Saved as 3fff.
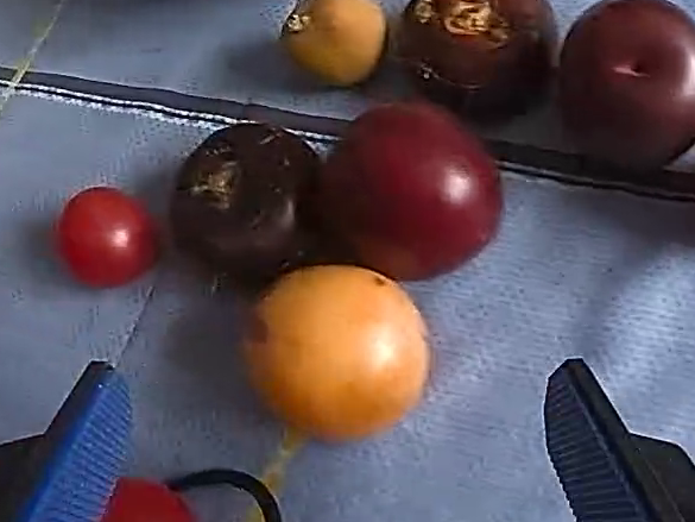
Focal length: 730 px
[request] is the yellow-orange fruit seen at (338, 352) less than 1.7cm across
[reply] no
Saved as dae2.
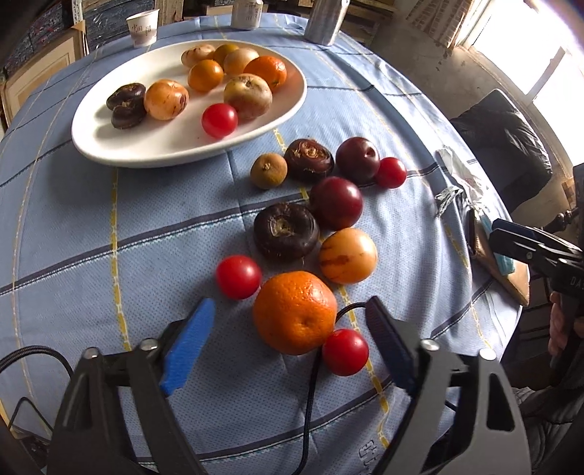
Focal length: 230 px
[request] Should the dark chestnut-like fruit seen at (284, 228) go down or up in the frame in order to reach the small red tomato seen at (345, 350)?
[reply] down
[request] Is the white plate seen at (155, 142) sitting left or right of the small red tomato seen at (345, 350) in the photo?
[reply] left
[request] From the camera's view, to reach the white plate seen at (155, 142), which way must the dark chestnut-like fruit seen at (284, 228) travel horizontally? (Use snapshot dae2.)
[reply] left
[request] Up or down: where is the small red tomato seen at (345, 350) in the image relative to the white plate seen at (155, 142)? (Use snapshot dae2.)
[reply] down
